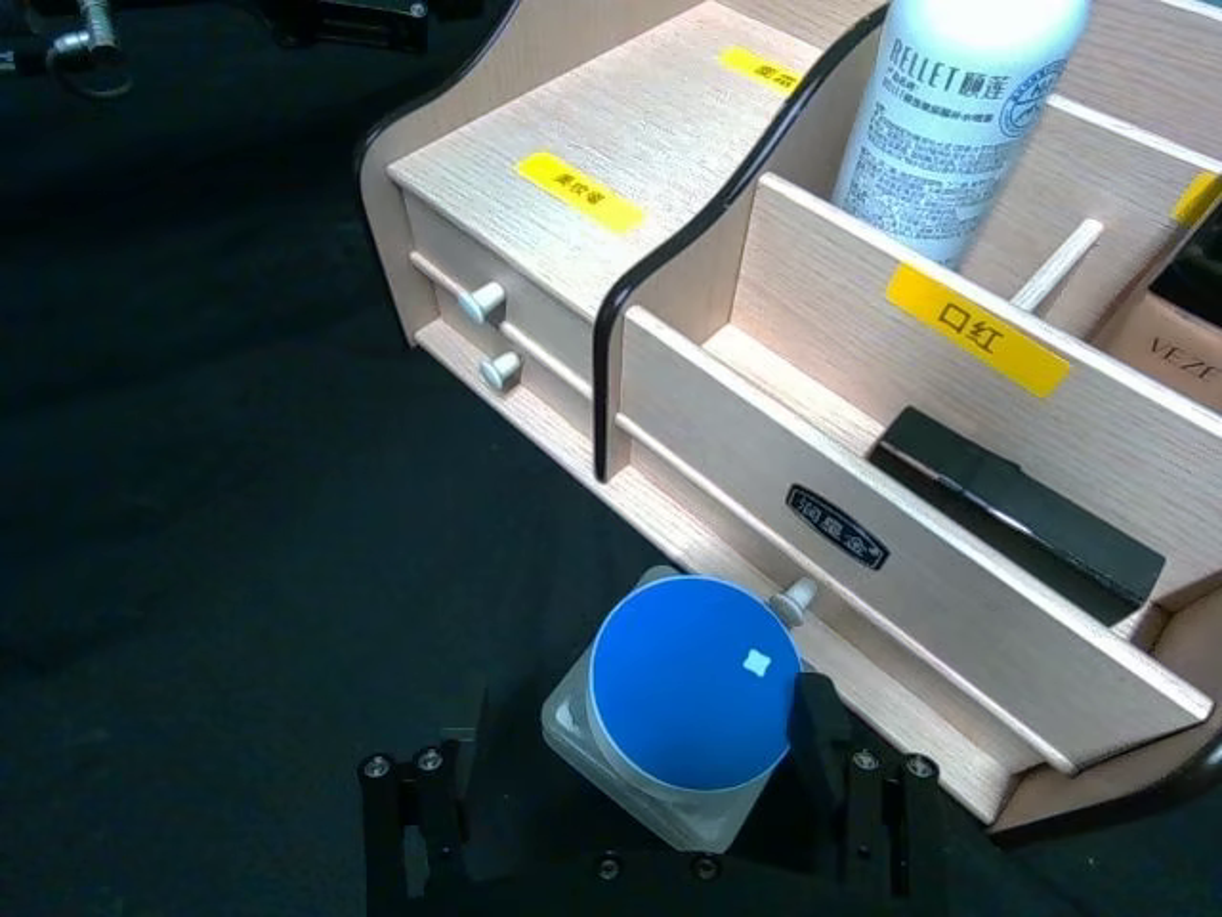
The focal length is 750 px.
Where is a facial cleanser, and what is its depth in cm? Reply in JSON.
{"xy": [955, 134], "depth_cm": 18.1}
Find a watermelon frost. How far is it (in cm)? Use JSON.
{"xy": [694, 684], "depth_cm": 18.2}
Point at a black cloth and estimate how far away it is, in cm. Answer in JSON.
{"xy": [193, 478], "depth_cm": 28.2}
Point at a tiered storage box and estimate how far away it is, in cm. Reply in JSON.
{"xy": [842, 381], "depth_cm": 24.0}
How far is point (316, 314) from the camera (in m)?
0.33
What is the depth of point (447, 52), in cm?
45.6
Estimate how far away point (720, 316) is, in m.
0.26
